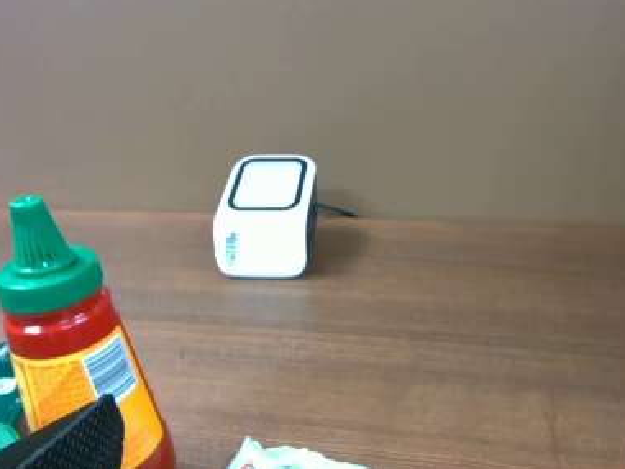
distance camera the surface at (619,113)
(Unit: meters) 0.523 meters.
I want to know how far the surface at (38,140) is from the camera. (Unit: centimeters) 70.2 centimeters.
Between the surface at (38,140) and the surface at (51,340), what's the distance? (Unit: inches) 21.4 inches.
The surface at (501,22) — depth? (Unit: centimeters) 51.5 centimeters.
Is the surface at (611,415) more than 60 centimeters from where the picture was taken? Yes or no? No.
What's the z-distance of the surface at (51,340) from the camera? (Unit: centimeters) 23.7 centimeters.
